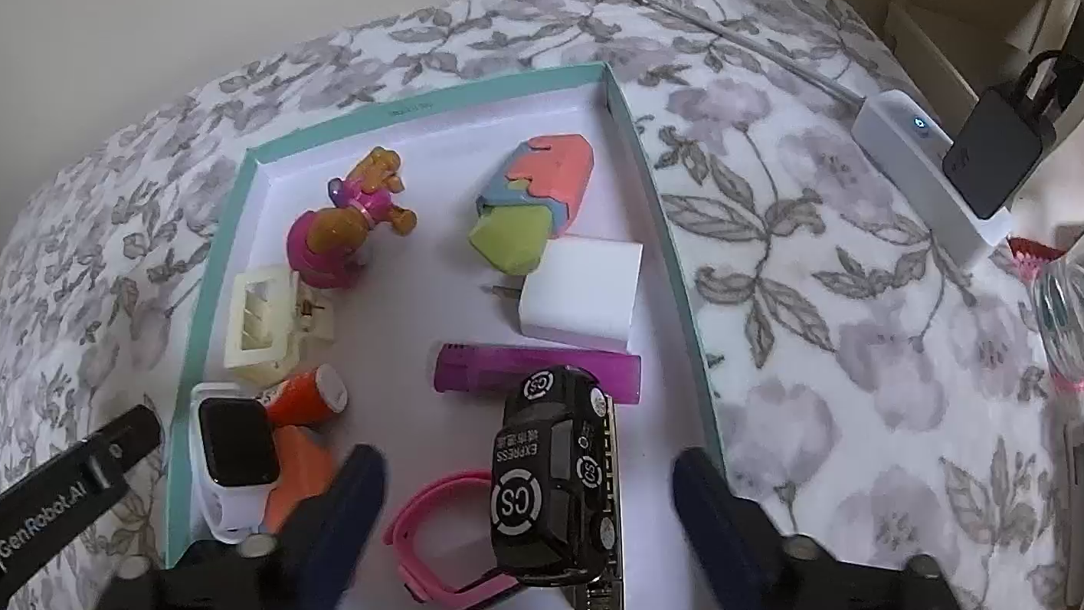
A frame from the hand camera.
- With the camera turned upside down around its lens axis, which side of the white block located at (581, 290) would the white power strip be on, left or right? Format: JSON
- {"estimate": "left"}
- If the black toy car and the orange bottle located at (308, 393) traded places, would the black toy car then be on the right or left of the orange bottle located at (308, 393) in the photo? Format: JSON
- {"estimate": "left"}
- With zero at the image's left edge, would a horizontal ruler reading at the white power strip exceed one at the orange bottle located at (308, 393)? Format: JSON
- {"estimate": "yes"}
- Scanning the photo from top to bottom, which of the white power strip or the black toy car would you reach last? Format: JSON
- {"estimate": "the black toy car"}
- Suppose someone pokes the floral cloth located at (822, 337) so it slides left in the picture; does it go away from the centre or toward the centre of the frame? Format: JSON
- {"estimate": "toward the centre"}
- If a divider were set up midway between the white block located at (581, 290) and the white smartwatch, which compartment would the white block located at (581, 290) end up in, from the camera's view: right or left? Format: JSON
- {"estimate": "right"}
